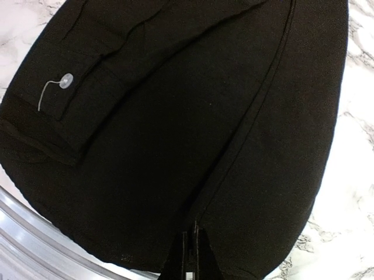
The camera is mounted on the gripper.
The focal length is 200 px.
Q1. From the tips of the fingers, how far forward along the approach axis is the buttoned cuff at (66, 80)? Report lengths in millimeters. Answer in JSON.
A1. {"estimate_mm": 65}

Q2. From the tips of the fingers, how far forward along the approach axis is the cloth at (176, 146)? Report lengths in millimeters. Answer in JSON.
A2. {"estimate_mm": 55}

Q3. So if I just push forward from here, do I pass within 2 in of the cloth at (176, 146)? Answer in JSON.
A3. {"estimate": true}

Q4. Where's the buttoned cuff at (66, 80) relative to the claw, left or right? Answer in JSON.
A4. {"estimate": "left"}

